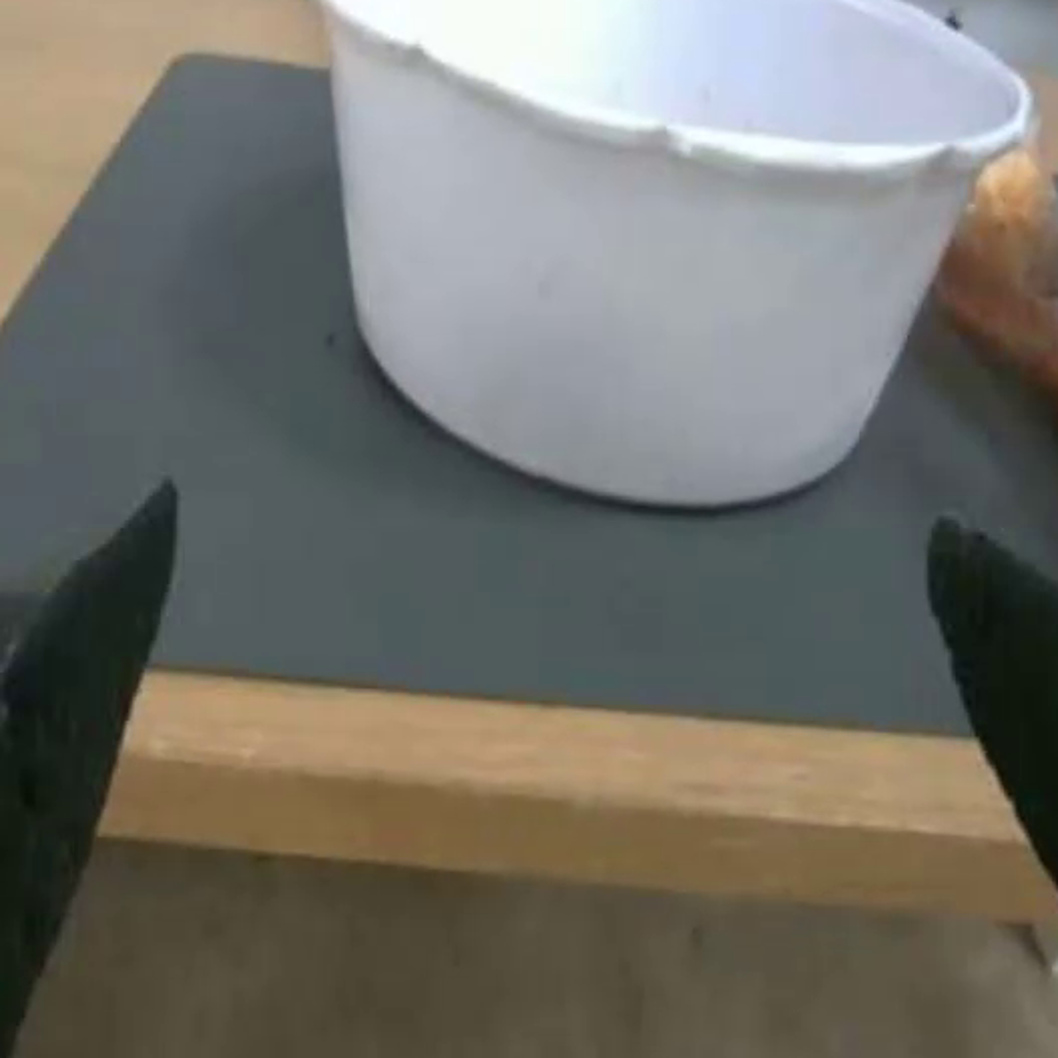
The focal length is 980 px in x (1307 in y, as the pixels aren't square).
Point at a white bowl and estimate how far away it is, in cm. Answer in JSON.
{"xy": [655, 223], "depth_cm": 24.3}
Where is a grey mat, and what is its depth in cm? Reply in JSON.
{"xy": [171, 424], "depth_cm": 29.6}
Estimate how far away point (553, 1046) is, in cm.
108.5
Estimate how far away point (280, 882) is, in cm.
117.2
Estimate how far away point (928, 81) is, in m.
0.335
